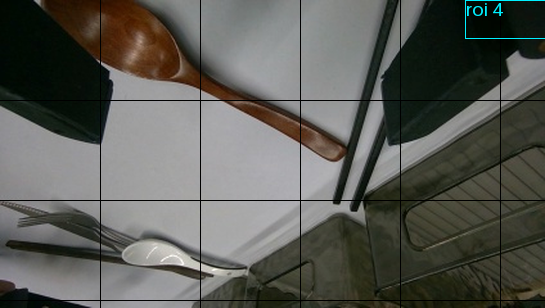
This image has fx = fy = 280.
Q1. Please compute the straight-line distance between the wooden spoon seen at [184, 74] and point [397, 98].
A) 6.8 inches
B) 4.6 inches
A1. B

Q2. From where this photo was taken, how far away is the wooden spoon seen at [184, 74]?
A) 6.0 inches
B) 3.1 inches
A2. A

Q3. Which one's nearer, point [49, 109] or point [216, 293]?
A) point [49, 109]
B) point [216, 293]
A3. A

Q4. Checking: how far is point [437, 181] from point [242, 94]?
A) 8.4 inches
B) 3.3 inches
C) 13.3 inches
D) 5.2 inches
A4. D

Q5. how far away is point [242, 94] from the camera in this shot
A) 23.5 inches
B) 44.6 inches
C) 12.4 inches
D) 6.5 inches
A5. D

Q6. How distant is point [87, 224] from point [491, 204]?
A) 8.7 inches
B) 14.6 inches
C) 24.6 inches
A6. B

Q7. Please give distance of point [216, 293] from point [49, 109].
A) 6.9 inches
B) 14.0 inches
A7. B

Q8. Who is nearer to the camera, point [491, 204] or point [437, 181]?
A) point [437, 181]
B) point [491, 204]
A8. A

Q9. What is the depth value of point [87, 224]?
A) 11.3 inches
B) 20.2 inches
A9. A

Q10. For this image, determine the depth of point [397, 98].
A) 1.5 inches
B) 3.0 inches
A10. B

